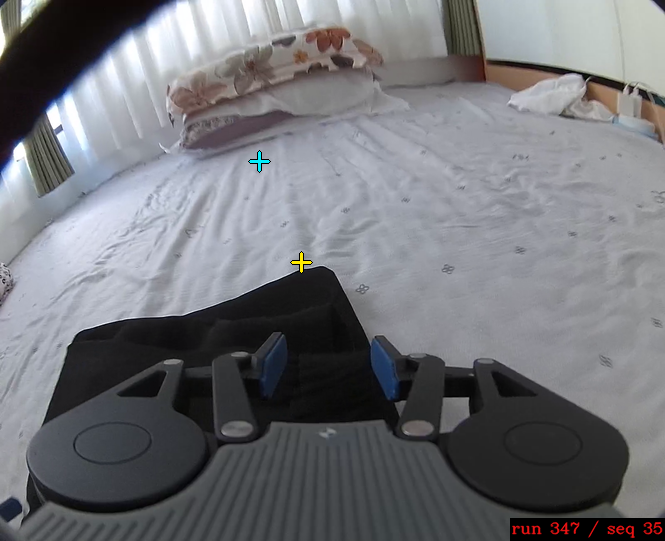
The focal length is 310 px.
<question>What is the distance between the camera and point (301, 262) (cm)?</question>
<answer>33.5</answer>
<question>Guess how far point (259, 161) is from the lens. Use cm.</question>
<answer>71.8</answer>
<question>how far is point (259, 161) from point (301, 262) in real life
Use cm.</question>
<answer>47.6</answer>
